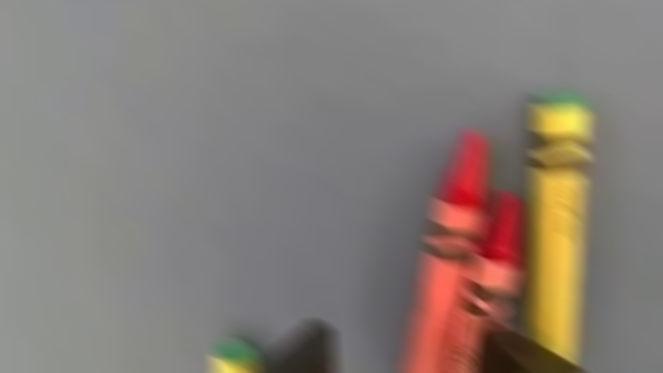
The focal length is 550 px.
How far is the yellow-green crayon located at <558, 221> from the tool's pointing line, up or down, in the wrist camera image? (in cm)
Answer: Move 2.5 centimeters up.
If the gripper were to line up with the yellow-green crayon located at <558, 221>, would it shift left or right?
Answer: The answer is right.
